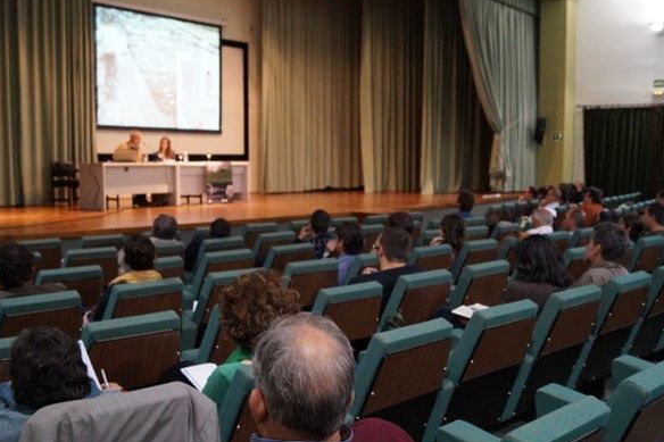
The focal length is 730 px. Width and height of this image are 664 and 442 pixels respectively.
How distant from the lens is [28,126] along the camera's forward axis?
10.5 meters

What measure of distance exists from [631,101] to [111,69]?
9669mm

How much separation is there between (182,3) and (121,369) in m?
10.7

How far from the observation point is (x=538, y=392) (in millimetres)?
2439

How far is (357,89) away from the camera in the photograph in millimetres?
15604

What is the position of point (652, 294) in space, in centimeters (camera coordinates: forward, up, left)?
(394, -40, -174)

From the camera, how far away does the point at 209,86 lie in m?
12.9

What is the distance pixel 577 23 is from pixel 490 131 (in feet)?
9.14

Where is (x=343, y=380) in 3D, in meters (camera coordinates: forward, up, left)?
(1.43, -0.32, -0.02)

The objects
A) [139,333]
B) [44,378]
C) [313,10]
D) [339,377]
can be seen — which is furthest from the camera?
[313,10]

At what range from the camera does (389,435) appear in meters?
1.51

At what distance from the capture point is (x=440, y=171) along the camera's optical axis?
50.0 feet

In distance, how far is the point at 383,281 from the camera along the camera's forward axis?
4.05 meters

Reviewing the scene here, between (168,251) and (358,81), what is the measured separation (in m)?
10.7

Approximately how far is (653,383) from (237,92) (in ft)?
40.5

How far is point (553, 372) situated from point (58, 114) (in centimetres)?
917

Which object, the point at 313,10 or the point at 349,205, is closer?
the point at 349,205

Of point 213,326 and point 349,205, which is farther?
point 349,205

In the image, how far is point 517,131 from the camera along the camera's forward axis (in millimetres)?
14863

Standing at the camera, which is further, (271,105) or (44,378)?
(271,105)

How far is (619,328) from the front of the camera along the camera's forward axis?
3779mm

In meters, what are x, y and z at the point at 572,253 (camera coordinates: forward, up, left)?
(4.97, -0.23, -1.64)

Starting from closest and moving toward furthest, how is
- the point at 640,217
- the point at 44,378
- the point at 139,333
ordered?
1. the point at 44,378
2. the point at 139,333
3. the point at 640,217
